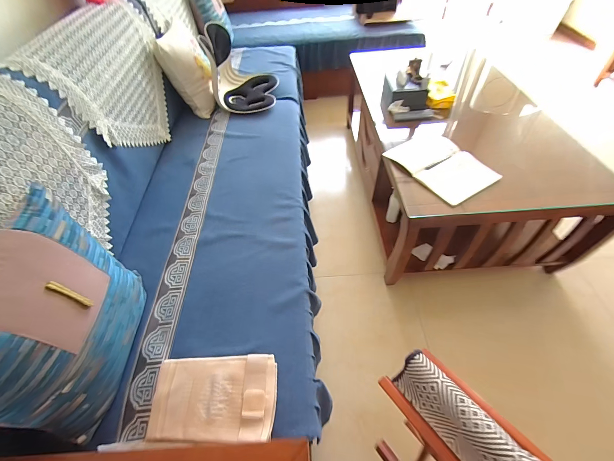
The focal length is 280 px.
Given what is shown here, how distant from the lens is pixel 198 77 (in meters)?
1.414

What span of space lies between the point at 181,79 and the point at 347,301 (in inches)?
51.26

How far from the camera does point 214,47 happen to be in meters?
1.454

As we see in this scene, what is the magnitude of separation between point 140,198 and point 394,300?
1135 millimetres

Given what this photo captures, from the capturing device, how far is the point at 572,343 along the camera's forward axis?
1.256 m

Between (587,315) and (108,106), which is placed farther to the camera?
(587,315)

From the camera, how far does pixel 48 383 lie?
523 millimetres

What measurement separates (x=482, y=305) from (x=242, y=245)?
1417 millimetres

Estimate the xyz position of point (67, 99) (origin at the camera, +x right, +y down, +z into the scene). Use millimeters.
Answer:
(-690, -378, 819)

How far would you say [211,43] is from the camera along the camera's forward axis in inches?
55.59

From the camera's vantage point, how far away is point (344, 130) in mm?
2228

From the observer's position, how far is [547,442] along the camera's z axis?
51.95 inches

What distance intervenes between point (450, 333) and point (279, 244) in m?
1.342

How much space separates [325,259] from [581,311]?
114.8cm

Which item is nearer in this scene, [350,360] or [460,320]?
[350,360]

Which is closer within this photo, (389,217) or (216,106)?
(389,217)

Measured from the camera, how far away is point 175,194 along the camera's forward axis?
3.635 ft

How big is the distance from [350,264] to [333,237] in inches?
9.20

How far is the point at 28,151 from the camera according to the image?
2.265ft

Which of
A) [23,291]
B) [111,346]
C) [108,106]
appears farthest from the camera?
[108,106]

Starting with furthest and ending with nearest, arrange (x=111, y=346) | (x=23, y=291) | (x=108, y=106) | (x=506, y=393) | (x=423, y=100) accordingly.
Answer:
(x=506, y=393), (x=423, y=100), (x=108, y=106), (x=111, y=346), (x=23, y=291)

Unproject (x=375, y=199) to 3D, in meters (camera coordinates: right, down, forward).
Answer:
(0.342, -0.154, 1.409)

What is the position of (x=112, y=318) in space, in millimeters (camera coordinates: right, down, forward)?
(-454, 206, 662)
